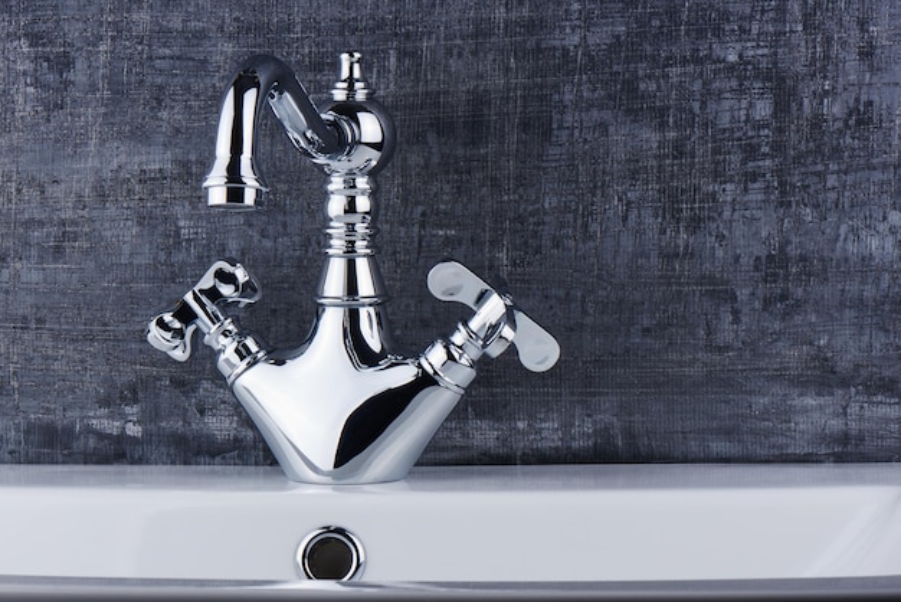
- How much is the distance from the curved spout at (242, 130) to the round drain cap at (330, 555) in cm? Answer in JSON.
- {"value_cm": 17.1}
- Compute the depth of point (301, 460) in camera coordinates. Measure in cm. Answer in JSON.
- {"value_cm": 65.9}
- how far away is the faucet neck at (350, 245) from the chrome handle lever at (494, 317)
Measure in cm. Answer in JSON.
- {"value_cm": 6.6}
